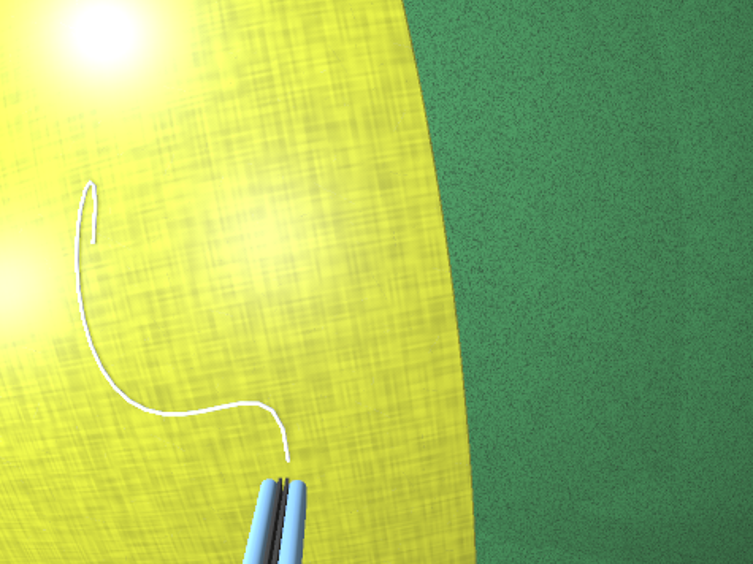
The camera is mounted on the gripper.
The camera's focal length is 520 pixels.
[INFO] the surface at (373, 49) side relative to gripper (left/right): right
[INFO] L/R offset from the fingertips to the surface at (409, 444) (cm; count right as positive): 7.8
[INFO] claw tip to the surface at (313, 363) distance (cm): 30.0
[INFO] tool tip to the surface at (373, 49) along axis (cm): 29.0
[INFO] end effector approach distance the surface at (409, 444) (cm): 29.9
